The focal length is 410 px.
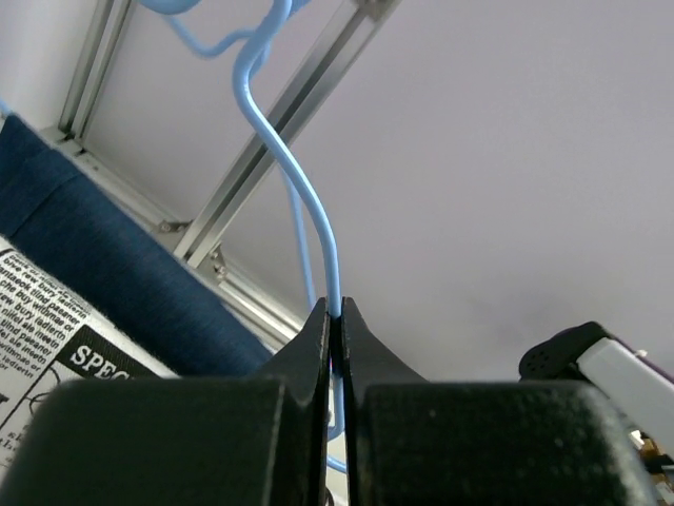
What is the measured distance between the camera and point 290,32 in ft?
1.686

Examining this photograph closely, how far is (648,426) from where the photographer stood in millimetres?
412

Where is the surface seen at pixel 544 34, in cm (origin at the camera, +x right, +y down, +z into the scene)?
(23.0, -25.0, 45.9)

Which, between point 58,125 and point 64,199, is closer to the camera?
point 64,199

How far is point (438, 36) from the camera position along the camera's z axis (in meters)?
0.483

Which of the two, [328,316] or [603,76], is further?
[603,76]

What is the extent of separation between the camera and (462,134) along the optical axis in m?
0.536

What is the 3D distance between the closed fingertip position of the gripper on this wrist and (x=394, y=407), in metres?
0.117

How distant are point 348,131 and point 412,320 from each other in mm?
344

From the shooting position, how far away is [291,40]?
519 millimetres

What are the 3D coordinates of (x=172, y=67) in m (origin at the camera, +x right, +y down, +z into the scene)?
(-0.238, -0.265, 0.576)

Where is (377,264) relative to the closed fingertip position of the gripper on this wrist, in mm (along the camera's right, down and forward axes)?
(62, -5, 524)

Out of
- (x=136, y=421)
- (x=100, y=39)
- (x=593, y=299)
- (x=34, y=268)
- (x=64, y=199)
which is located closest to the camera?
(x=136, y=421)

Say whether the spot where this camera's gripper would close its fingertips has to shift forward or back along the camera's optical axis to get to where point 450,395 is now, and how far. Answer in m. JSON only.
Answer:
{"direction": "back", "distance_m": 0.116}

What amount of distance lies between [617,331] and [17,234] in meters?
0.764

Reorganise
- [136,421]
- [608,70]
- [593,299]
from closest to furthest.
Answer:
[136,421] → [608,70] → [593,299]

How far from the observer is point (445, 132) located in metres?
0.539

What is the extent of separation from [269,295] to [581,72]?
0.536m

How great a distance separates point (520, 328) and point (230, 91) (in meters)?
0.584

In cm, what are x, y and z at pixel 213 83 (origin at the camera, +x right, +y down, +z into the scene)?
(-17.9, -24.2, 57.4)

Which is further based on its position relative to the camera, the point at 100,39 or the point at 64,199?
the point at 100,39

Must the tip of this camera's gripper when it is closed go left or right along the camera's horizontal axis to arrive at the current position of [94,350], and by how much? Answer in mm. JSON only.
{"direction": "left", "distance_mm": 115}

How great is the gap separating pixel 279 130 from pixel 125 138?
353 millimetres

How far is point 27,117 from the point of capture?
576mm

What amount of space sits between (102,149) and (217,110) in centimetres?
22.9

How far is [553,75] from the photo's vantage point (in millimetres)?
479

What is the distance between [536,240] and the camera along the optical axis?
593 millimetres
